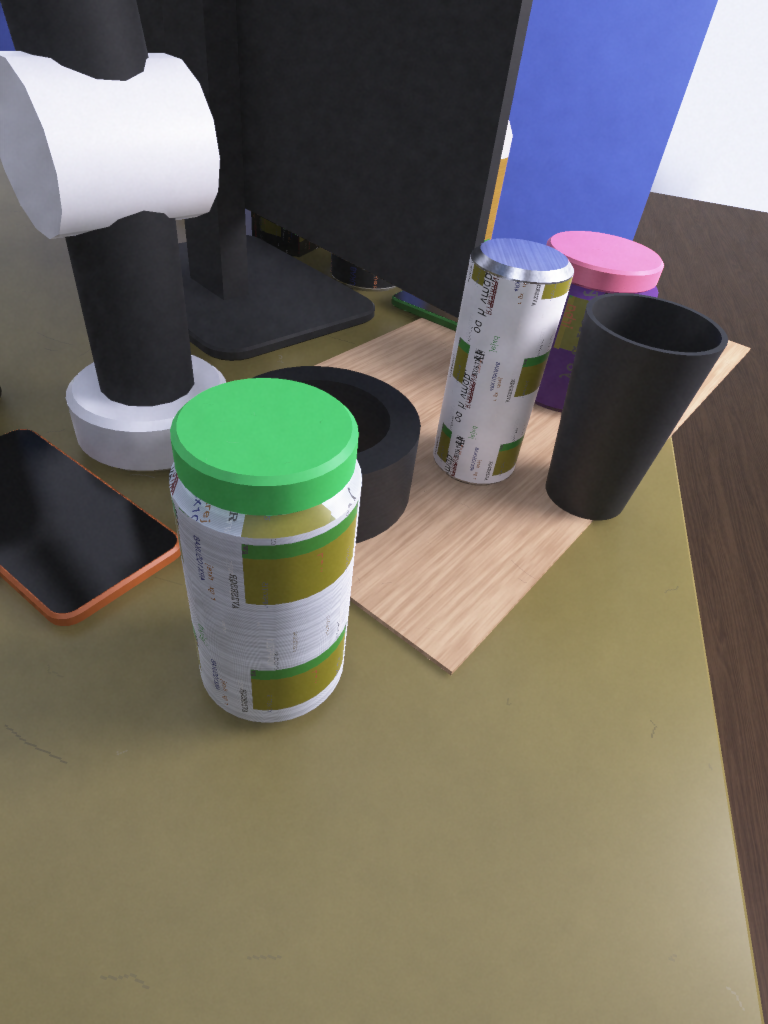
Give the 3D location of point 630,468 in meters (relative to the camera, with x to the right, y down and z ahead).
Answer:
(0.136, -0.024, 0.342)

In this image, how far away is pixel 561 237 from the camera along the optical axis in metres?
0.43

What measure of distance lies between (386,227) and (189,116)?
5.87 inches

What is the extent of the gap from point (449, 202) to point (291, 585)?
0.26 m

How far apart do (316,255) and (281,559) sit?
0.55 meters

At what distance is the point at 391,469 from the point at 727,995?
0.24 metres

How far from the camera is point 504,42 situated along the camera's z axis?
0.29m

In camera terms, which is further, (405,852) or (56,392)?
(56,392)

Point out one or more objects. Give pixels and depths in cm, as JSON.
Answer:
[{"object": "jar", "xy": [267, 540], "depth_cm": 18.3}, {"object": "monitor", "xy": [339, 153], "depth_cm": 40.1}]

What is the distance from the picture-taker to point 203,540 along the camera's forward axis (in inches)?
7.43

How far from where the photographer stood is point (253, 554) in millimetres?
186

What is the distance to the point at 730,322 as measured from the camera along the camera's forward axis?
8.784ft

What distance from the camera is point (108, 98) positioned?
10.11 inches

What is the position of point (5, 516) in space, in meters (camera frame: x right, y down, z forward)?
(-0.195, 0.002, 0.319)

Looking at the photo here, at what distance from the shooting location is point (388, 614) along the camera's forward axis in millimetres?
303

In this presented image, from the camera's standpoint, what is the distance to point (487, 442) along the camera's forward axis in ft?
1.18

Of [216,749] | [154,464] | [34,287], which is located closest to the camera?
[216,749]

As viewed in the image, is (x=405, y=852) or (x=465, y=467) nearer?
(x=405, y=852)
